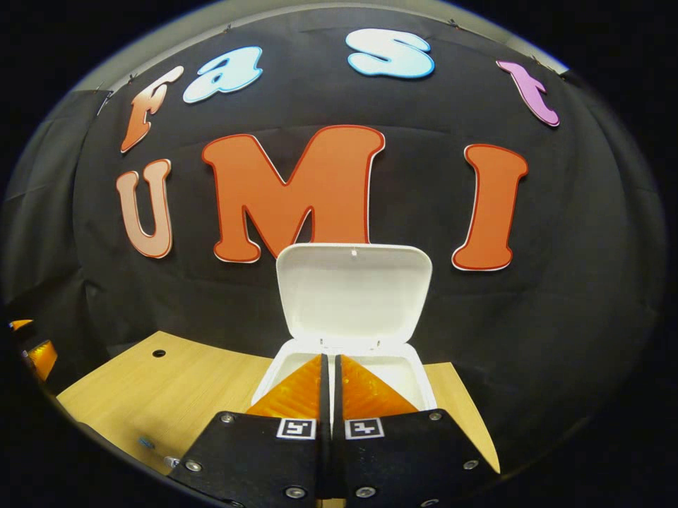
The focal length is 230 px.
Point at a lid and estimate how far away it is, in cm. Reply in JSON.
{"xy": [352, 284], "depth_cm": 28.2}
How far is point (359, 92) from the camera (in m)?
0.296
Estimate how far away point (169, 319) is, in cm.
57.8
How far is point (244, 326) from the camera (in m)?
0.532
